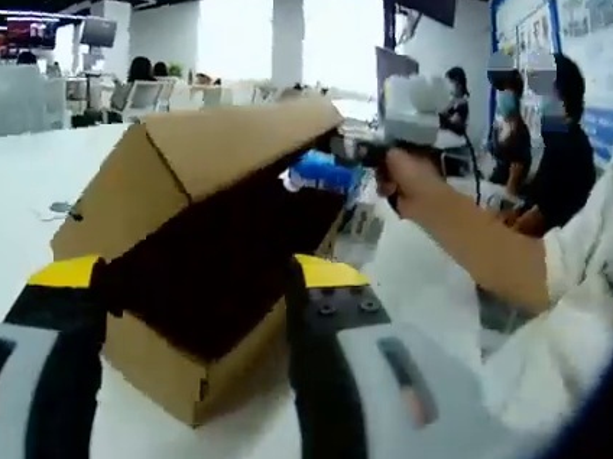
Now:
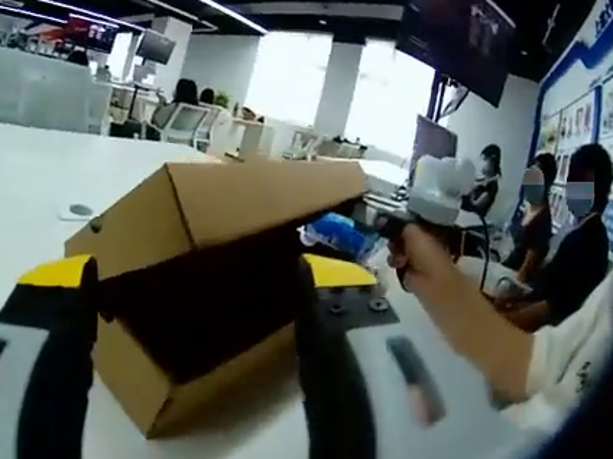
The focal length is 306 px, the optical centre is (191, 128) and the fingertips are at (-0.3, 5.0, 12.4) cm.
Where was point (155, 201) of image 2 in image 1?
[135, 161]
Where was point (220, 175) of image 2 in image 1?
[196, 124]
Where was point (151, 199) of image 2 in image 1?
[130, 161]
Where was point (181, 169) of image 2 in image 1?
[156, 123]
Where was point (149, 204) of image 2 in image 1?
[130, 166]
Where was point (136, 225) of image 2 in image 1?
[122, 193]
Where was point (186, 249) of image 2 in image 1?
[187, 204]
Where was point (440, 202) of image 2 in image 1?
[418, 122]
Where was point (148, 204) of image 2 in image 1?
[128, 166]
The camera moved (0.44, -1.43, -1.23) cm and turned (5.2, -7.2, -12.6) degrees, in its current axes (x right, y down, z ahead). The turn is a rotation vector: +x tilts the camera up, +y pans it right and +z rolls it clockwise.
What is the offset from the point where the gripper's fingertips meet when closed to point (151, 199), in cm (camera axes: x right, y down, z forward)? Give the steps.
Match in image 1: (130, 161)
Lens distortion: too large to triangulate
Depth by eye ≈ 13.4 cm
Right of the camera = (x - centre x) * depth / focal length = (151 - 191) * 13.4 / 306 = -1.8 cm
Down from the camera = (y - centre y) * depth / focal length = (199 - 128) * 13.4 / 306 = 3.1 cm
Offset = (right, down, depth) - fingertips = (-1.8, 3.1, 13.4) - (-0.3, 5.0, 12.4) = (-1.5, -1.9, 1.0) cm
Is that point where the fingertips would close? no
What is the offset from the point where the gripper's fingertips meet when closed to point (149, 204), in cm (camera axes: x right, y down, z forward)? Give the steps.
Match in image 1: (130, 166)
Lens distortion: too large to triangulate
Depth by eye ≈ 13.3 cm
Right of the camera = (x - centre x) * depth / focal length = (149 - 191) * 13.3 / 306 = -1.8 cm
Down from the camera = (y - centre y) * depth / focal length = (204 - 128) * 13.3 / 306 = 3.3 cm
Offset = (right, down, depth) - fingertips = (-1.8, 3.3, 13.3) - (-0.3, 5.0, 12.4) = (-1.5, -1.7, 0.9) cm
Is that point where the fingertips would close? maybe
